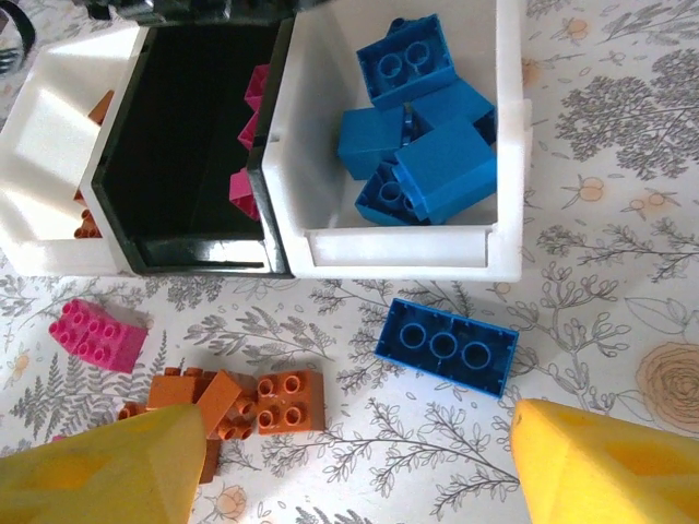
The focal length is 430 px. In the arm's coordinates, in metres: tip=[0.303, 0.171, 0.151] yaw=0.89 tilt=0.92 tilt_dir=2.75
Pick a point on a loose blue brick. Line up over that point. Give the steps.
Loose blue brick: at (442, 347)
Where the gripper would land: (453, 440)
Gap right in the image ≈ 0.002 m
Gap up in the image ≈ 0.042 m
Image right, in the arm's axes = (cos(yaw), sin(yaw)) = (cos(0.89), sin(0.89)) = (0.629, 0.777)
Image up, in the arm's axes = (-sin(yaw), cos(yaw)) = (-0.777, 0.629)
Move = gap right × image right + gap up × image up = 0.002 × (0.629, 0.777) + 0.042 × (-0.777, 0.629) = (-0.031, 0.028) m
Target = tip + move = (0.303, 0.171) + (-0.031, 0.028) = (0.272, 0.199) m
Distance to move = √((-0.031)² + 0.028²) = 0.042 m
Lined up already (within 0.02 m)? 0.042 ≥ 0.02, so no
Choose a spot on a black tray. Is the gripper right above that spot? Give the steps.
Black tray: at (187, 253)
Where the gripper would land: (453, 440)
Gap right in the image ≈ -0.144 m
Gap up in the image ≈ 0.109 m
Image right, in the arm's axes = (cos(yaw), sin(yaw)) = (cos(0.89), sin(0.89)) = (0.629, 0.777)
Image up, in the arm's axes = (-sin(yaw), cos(yaw)) = (-0.777, 0.629)
Move = gap right × image right + gap up × image up = -0.144 × (0.629, 0.777) + 0.109 × (-0.777, 0.629) = (-0.175, -0.043) m
Target = tip + move = (0.303, 0.171) + (-0.175, -0.043) = (0.128, 0.128) m
Distance to move = √((-0.175)² + (-0.043)²) = 0.180 m
Lined up (within 0.02 m)? 0.180 ≥ 0.02, so no
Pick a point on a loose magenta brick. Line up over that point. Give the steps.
Loose magenta brick: at (96, 333)
Where the gripper would land: (453, 440)
Gap right in the image ≈ -0.228 m
Gap up in the image ≈ 0.072 m
Image right, in the arm's axes = (cos(yaw), sin(yaw)) = (cos(0.89), sin(0.89)) = (0.629, 0.777)
Image up, in the arm's axes = (-sin(yaw), cos(yaw)) = (-0.777, 0.629)
Move = gap right × image right + gap up × image up = -0.228 × (0.629, 0.777) + 0.072 × (-0.777, 0.629) = (-0.199, -0.132) m
Target = tip + move = (0.303, 0.171) + (-0.199, -0.132) = (0.104, 0.039) m
Distance to move = √((-0.199)² + (-0.132)²) = 0.239 m
Lined up already (within 0.02 m)? 0.239 ≥ 0.02, so no
